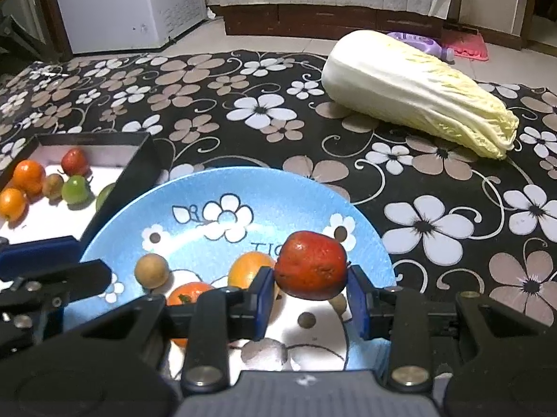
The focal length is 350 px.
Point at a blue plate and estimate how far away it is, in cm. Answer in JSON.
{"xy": [206, 218], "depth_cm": 25.9}
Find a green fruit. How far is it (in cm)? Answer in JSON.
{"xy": [77, 190], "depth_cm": 27.3}
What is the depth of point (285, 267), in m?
0.138
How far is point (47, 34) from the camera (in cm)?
171.5
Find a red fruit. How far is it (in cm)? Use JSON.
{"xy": [311, 264], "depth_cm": 13.6}
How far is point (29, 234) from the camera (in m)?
0.259
